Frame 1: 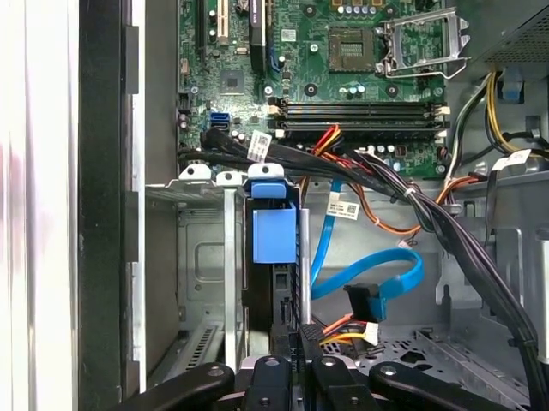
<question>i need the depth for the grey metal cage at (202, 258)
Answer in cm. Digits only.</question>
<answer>31.7</answer>
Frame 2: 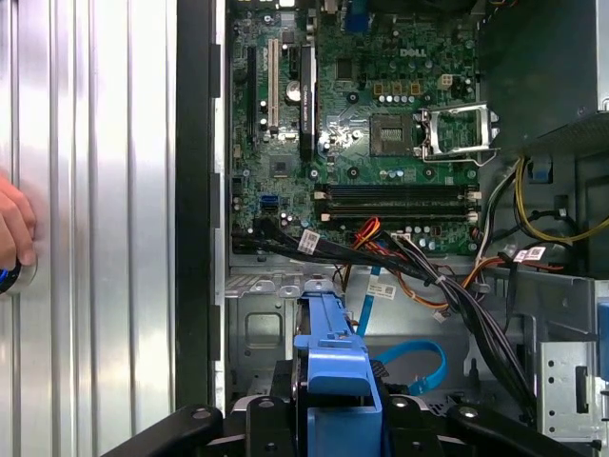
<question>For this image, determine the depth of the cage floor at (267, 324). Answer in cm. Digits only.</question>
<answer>38.2</answer>
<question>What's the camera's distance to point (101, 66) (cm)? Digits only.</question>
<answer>38.8</answer>
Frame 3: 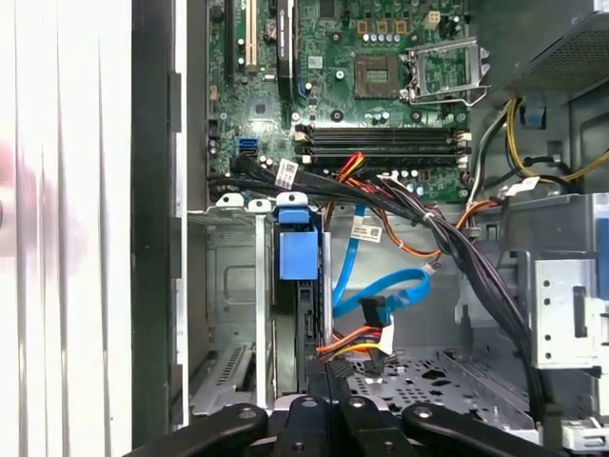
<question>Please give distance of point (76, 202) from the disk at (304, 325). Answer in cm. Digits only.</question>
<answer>27.8</answer>
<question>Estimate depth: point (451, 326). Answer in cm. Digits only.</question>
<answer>36.8</answer>
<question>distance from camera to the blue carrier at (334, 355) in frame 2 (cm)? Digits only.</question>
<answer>11.8</answer>
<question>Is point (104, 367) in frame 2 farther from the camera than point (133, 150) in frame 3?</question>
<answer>Yes</answer>
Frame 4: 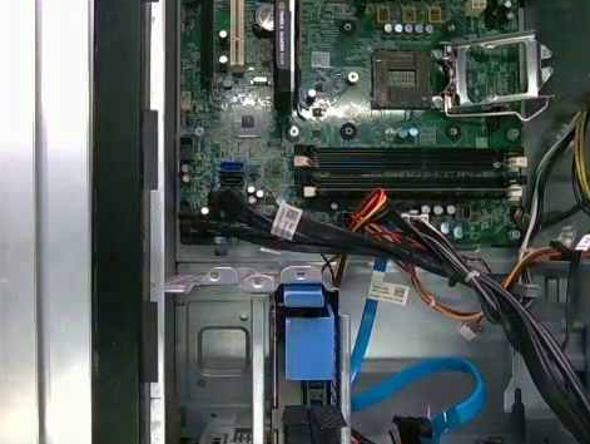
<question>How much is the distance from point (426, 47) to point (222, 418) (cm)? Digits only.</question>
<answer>30.5</answer>
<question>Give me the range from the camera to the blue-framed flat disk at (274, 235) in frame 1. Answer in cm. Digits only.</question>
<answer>16.6</answer>
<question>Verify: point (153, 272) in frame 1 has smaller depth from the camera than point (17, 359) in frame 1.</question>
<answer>Yes</answer>
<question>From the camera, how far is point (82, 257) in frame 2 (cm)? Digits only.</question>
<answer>38.6</answer>
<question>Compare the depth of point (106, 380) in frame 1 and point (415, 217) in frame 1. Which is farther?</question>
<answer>point (415, 217) in frame 1</answer>
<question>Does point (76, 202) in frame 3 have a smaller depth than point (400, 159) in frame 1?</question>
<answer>No</answer>
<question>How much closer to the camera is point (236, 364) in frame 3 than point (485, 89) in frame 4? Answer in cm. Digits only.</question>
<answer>6.5</answer>
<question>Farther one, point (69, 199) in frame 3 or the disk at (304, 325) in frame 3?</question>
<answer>point (69, 199) in frame 3</answer>
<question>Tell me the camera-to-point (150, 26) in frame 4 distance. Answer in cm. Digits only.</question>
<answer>20.0</answer>
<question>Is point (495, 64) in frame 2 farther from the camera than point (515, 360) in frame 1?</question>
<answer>Yes</answer>
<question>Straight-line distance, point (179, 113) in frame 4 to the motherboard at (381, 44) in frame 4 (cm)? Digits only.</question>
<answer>15.2</answer>
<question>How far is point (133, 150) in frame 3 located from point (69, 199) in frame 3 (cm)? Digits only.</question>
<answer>22.4</answer>
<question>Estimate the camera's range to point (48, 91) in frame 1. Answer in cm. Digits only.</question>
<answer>32.1</answer>
